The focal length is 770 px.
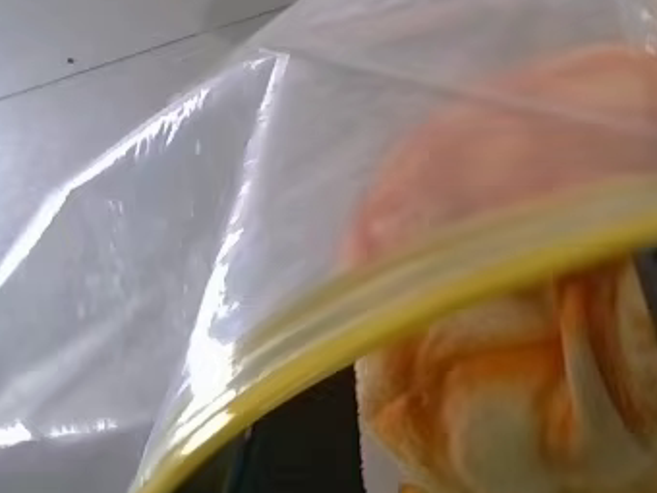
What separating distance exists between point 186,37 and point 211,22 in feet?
0.050

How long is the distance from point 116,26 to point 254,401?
32.2 cm

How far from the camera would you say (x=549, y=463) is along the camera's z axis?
3.92 inches

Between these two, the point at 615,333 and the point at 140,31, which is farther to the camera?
the point at 140,31

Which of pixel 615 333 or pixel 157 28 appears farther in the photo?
pixel 157 28

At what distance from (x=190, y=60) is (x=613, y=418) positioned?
243 mm

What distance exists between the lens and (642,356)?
0.091m

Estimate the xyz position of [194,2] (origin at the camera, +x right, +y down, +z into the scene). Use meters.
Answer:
(-0.055, -0.102, 0.321)

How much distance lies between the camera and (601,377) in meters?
0.095

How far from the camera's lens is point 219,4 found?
307mm

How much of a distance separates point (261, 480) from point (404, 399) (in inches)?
1.62

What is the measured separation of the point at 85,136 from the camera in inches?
13.03

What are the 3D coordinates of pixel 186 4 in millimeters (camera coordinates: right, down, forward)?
(-59, -102, 325)

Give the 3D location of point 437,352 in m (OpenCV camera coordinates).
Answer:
(0.015, 0.014, 0.104)

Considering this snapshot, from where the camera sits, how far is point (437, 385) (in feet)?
0.344

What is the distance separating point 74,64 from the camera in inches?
14.50

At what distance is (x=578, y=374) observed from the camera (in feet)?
0.314

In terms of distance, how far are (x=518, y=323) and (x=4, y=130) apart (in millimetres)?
346

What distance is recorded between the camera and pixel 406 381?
0.106 meters
